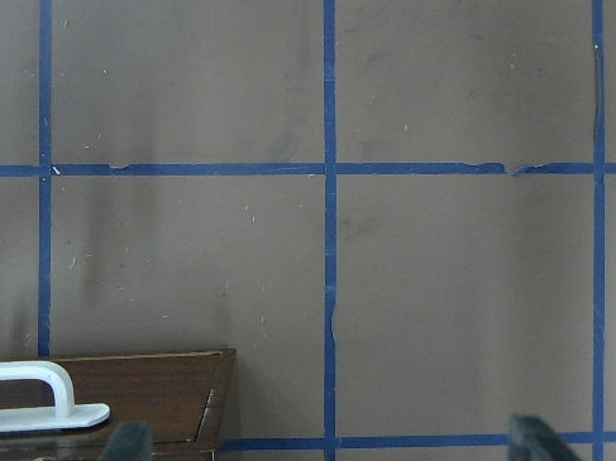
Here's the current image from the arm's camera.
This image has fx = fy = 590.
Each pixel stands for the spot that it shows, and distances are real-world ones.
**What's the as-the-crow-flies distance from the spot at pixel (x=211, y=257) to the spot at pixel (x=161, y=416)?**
It comes to 6.9 inches.

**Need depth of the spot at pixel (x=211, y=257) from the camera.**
The depth is 19.7 inches.

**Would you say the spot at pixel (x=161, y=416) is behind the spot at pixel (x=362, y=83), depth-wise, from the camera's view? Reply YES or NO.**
NO.

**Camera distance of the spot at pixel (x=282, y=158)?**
It's roughly 19.8 inches from the lens.

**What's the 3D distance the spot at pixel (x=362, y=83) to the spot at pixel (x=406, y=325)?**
Just about 8.4 inches.

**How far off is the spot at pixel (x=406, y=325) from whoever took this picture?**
The depth is 20.3 inches.

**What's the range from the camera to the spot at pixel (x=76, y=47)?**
About 19.1 inches.

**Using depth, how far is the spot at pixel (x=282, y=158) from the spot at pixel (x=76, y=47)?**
Roughly 7.8 inches.

